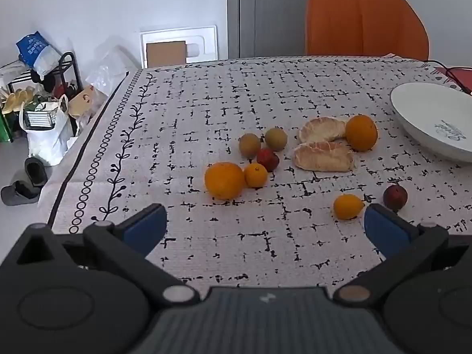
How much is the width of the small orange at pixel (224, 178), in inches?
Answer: 1.5 inches
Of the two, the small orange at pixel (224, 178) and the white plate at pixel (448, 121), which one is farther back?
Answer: the white plate
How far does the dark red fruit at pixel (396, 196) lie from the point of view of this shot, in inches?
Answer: 10.5 inches
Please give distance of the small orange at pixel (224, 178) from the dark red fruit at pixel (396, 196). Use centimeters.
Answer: 16.4 centimeters
